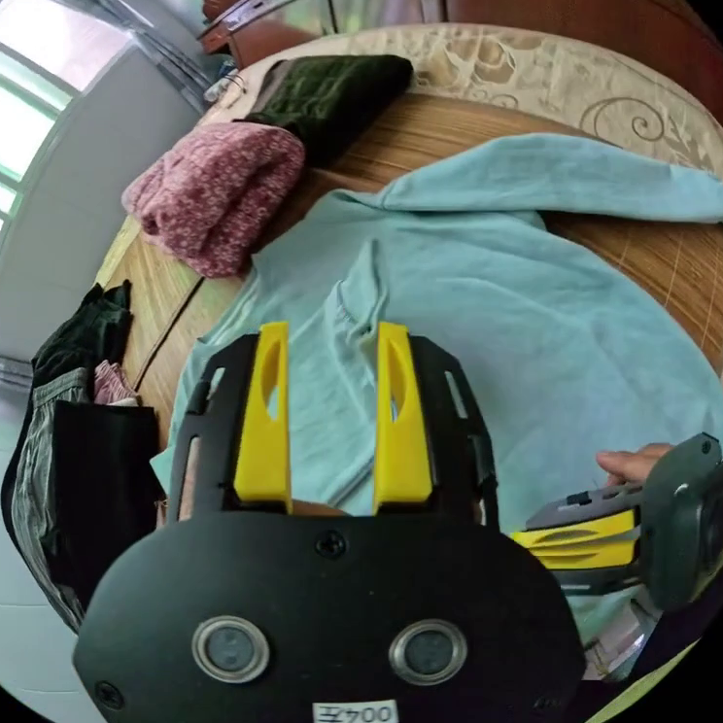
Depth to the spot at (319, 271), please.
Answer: From the viewpoint of this photo, the spot at (319, 271) is 388 mm away.
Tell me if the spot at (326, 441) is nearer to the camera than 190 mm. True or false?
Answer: false
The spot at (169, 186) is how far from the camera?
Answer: From where the picture was taken, the spot at (169, 186) is about 320 mm away.
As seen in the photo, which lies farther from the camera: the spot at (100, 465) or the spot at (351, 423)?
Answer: Between the spot at (100, 465) and the spot at (351, 423), the one lying at greater depth is the spot at (100, 465).
